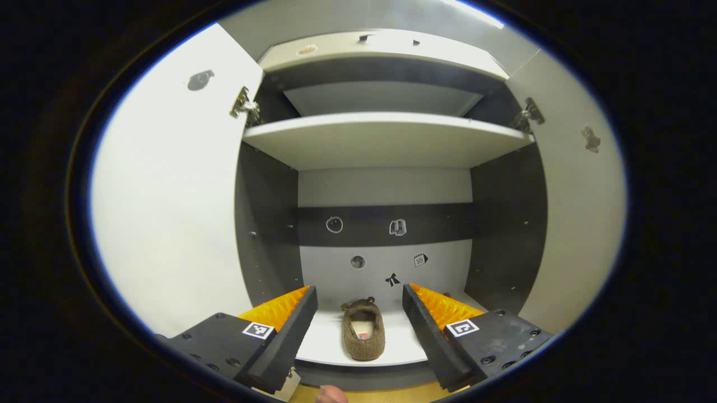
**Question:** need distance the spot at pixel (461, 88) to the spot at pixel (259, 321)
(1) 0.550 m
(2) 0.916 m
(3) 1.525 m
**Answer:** (1) 0.550 m

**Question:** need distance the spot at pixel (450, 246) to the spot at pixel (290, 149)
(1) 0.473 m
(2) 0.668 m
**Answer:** (1) 0.473 m

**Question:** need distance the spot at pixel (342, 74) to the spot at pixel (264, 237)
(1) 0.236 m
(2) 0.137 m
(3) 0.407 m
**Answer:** (3) 0.407 m

